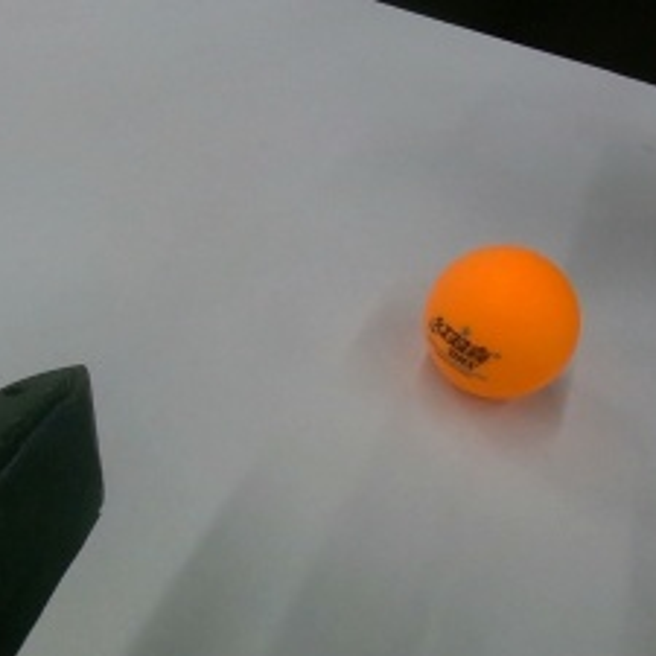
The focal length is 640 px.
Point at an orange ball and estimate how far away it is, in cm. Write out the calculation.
Location: (505, 304)
Edge pixels: (424, 322), (578, 322)
Apparent size = 578 − 424 = 154 px
Physical size ≈ 3.8 cm
Distance = focal length × physical size ÷ apparent size = 640 × 3.8 ÷ 154 = 15.8 cm
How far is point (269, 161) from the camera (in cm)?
24.8
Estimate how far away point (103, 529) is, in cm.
13.6
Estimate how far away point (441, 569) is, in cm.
14.0
